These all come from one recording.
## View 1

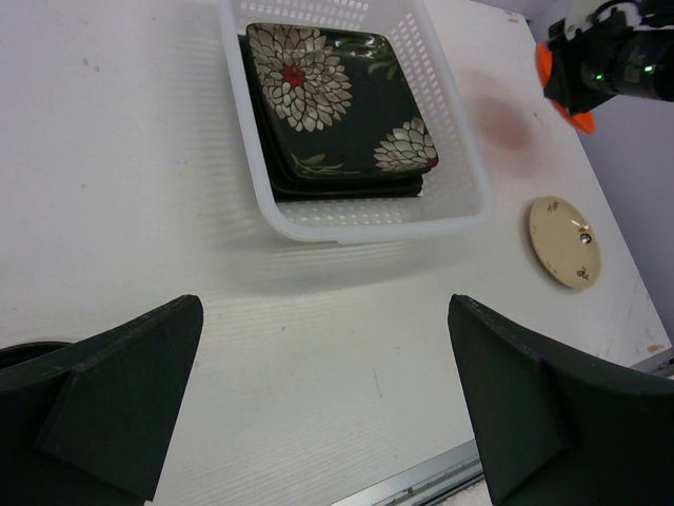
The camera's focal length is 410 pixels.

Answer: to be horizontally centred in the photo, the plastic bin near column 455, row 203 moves left.
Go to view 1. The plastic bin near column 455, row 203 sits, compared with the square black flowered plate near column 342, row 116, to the right in the photo.
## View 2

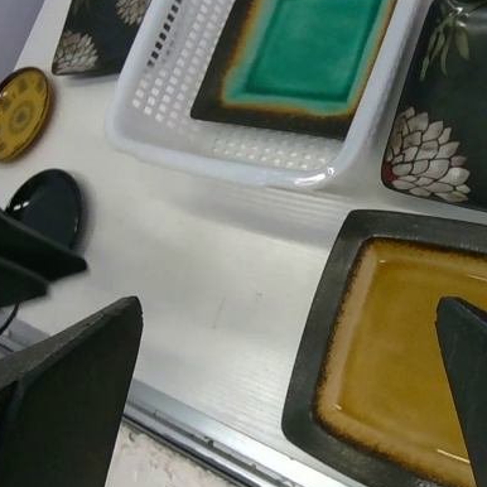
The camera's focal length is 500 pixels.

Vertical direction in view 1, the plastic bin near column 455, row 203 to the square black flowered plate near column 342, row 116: up.
